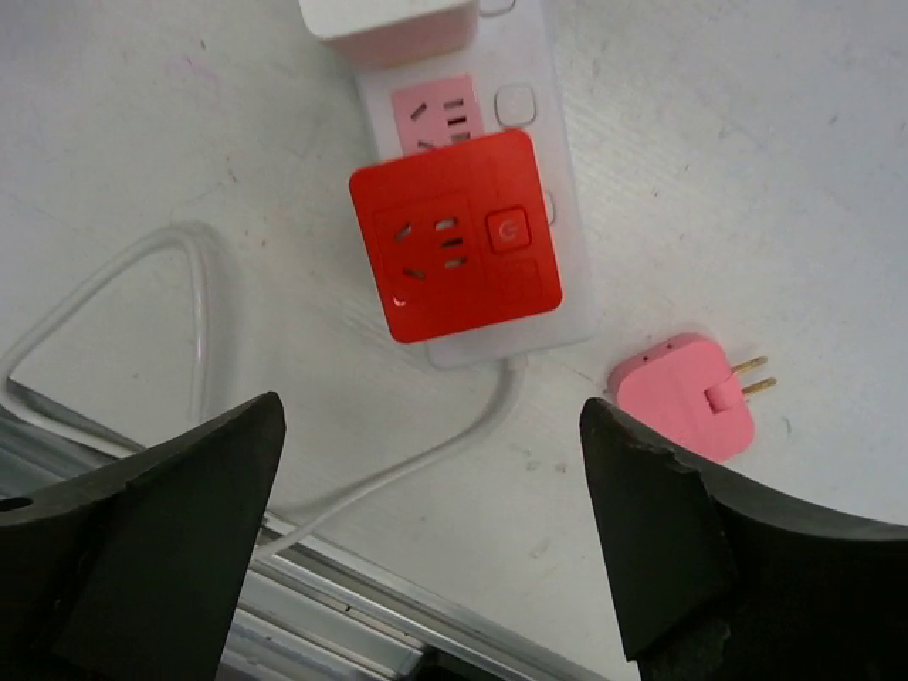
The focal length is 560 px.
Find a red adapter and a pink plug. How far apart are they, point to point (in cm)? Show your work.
Red adapter: pixel (454, 234), depth: about 17.7 cm
Pink plug: pixel (681, 396), depth: about 26.8 cm
Offset across the image: about 12.5 cm
Depth offset = 26.8 - 17.7 = 9.1 cm
Distance = sqrt(offset across the image^2 + depth offset^2) = sqrt(12.5^2 + 9.1^2) = 15.5 cm
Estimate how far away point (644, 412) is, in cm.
27.1
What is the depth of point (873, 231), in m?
0.258
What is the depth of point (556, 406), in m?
0.288
